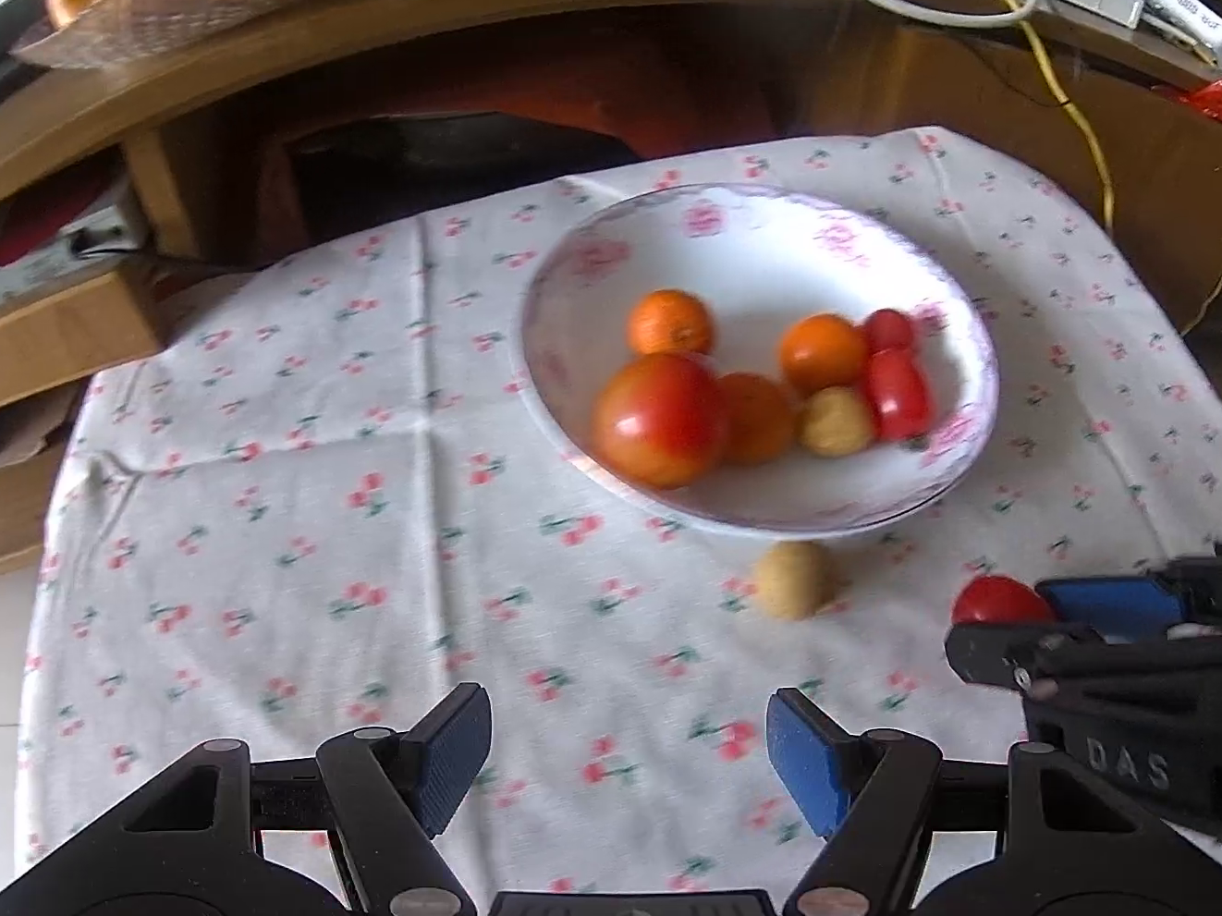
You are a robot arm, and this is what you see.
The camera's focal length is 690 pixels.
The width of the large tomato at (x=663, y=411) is 1.6in.
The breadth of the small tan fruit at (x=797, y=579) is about 1.1in.
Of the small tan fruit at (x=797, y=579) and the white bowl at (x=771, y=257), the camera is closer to the small tan fruit.
